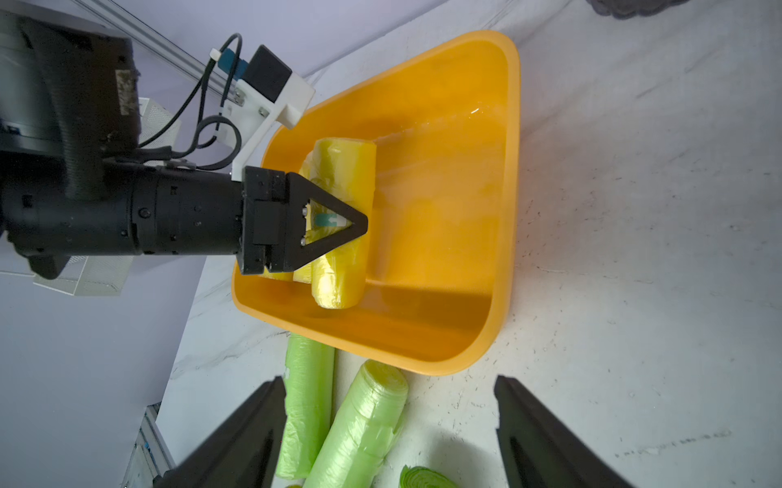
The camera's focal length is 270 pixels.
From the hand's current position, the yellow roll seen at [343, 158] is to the left.
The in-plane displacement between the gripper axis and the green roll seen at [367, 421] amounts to 0.016 meters to the left and 0.132 meters down.
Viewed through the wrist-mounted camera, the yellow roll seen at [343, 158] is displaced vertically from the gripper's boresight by 0.036 meters up.
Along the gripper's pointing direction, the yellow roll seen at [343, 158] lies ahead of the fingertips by 0.199 meters.
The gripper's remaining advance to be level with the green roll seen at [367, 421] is 0.073 meters.
